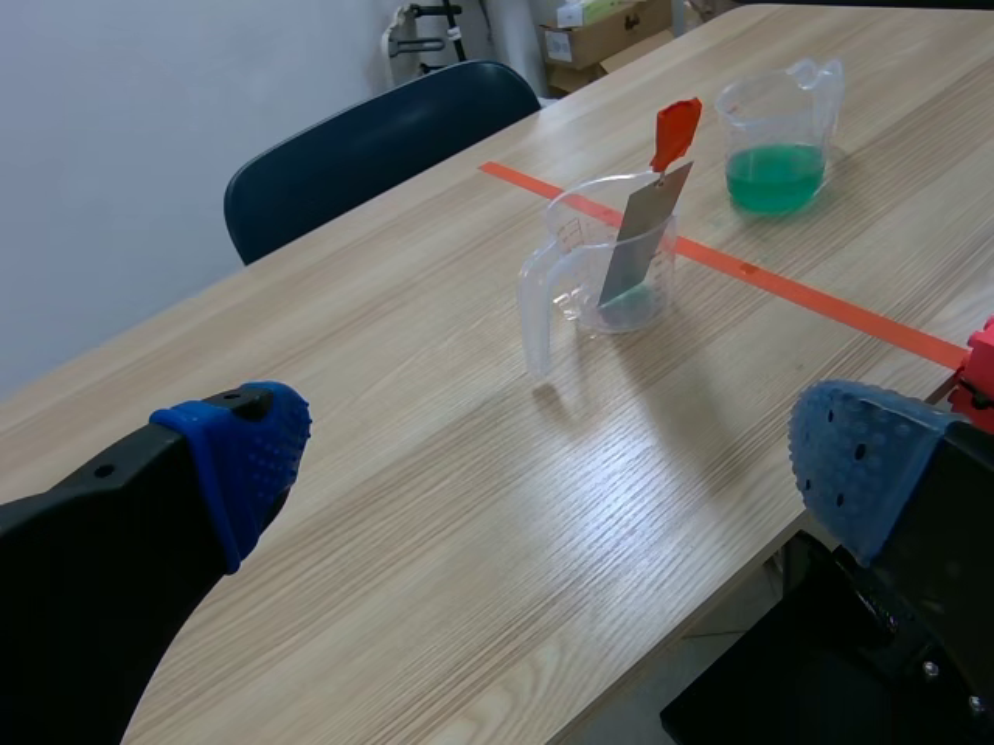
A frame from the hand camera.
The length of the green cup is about 0.120 metres.
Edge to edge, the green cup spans 0.076 metres.
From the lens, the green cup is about 0.470 metres away.
